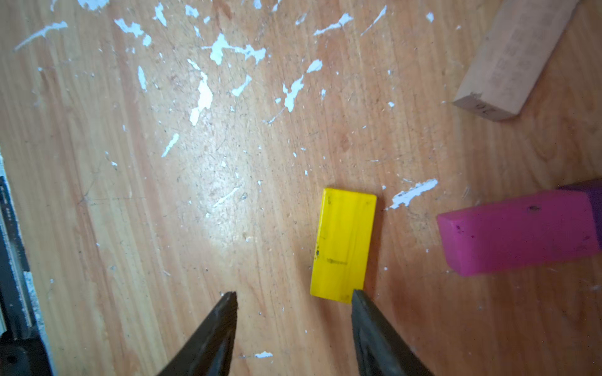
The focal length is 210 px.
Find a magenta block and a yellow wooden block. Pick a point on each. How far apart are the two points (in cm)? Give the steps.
Magenta block: pixel (538, 229), depth ≈ 10.4 cm
Yellow wooden block: pixel (348, 208), depth ≈ 11.9 cm
Gap across the image ≈ 9.1 cm
Depth gap = 11.9 − 10.4 = 1.5 cm
Distance = √(gap across the image² + depth gap²) = √(9.1² + 1.5²) = 9.2 cm
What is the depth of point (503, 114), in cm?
10.7
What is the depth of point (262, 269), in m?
0.143
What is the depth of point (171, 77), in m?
0.143
